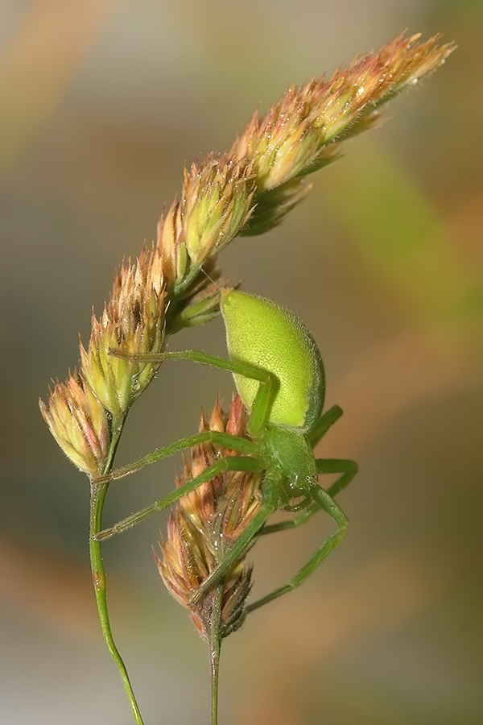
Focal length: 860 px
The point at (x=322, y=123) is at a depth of 5.1 cm.
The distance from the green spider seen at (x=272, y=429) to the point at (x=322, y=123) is 1.9 cm.
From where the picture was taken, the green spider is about 5.3 cm away.
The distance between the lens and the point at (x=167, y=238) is 5.1 cm.
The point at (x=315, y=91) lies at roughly 5.2 cm from the camera.
